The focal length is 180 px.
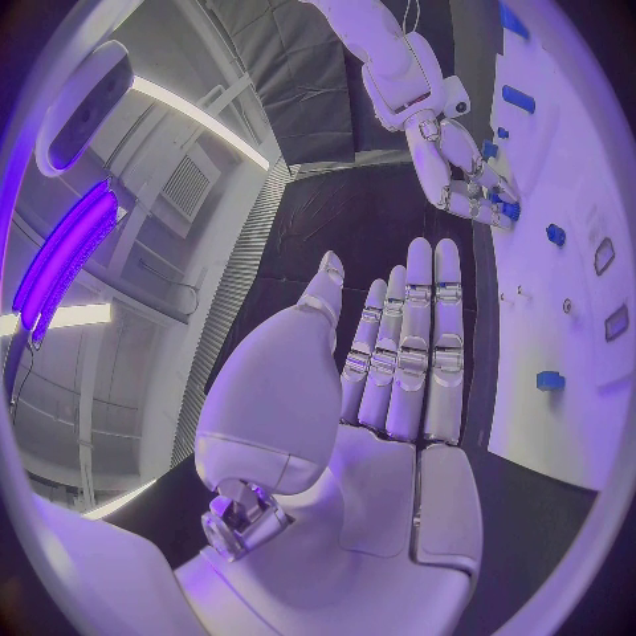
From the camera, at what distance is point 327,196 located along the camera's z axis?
3.296ft

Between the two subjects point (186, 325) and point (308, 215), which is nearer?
point (308, 215)

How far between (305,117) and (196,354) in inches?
64.68

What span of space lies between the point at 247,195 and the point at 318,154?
87.5 centimetres

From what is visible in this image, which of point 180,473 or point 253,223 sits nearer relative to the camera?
point 180,473

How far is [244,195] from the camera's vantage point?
5.093ft

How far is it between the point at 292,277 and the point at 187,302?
1.291 m

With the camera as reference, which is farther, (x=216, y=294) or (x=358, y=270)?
(x=216, y=294)

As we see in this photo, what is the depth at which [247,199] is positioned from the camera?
60.13 inches

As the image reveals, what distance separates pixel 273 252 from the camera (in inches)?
42.41

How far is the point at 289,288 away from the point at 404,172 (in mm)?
842

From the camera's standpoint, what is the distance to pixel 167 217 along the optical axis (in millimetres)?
1347

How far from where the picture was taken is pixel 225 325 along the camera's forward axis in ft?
4.014

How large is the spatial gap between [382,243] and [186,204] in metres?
1.936

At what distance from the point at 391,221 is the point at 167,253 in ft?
6.870

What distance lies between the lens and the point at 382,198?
84.6 cm

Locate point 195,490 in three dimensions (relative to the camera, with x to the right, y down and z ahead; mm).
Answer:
(-544, 591, 523)

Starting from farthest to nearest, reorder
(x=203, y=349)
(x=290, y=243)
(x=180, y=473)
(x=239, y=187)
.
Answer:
(x=239, y=187)
(x=203, y=349)
(x=290, y=243)
(x=180, y=473)

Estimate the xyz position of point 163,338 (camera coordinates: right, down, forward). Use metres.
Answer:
(-1.600, 0.157, 1.398)

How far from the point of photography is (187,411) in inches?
47.41

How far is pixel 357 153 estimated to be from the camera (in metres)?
1.048

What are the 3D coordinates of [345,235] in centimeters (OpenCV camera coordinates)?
(11.6, -34.3, 87.7)

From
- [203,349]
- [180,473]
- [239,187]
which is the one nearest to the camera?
[180,473]
